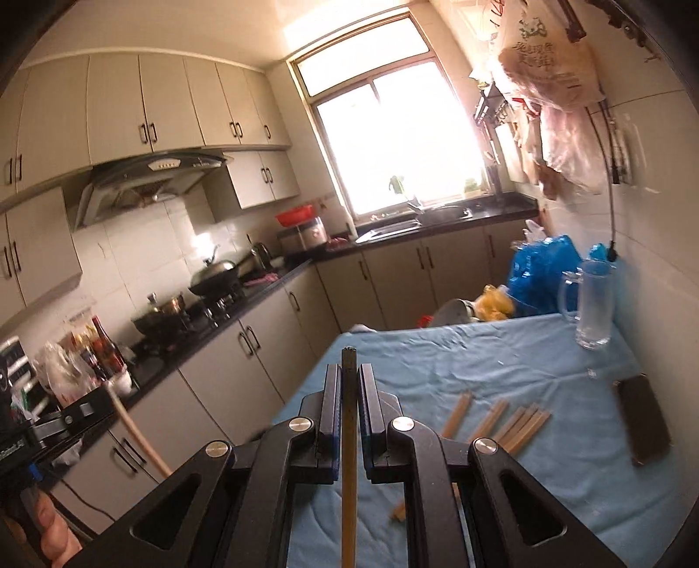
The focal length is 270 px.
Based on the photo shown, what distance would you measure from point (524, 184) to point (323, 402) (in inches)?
67.40

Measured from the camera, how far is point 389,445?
0.249ft

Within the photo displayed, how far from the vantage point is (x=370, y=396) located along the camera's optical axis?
0.10 m

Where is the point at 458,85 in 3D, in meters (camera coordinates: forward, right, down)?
(1.304, 0.803, -1.525)

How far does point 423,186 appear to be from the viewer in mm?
1872

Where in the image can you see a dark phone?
(642, 424)

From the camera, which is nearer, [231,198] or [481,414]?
[481,414]

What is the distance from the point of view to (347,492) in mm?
94

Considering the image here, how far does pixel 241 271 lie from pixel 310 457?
1983 millimetres

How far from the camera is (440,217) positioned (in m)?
1.47

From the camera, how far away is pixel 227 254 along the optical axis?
5.923 feet

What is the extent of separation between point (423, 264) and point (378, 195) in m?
0.88

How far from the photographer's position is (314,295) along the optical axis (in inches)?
68.64

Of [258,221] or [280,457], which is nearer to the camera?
[280,457]

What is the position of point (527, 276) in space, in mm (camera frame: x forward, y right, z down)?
(661, 544, -75)

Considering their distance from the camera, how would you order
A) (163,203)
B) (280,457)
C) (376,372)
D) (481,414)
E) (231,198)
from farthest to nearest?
(231,198), (163,203), (376,372), (481,414), (280,457)

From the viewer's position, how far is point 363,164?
78.06 inches

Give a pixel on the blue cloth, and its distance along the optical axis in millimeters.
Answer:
[503,363], 428 millimeters

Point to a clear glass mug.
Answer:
[592,306]

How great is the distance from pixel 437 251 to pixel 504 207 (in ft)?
1.67
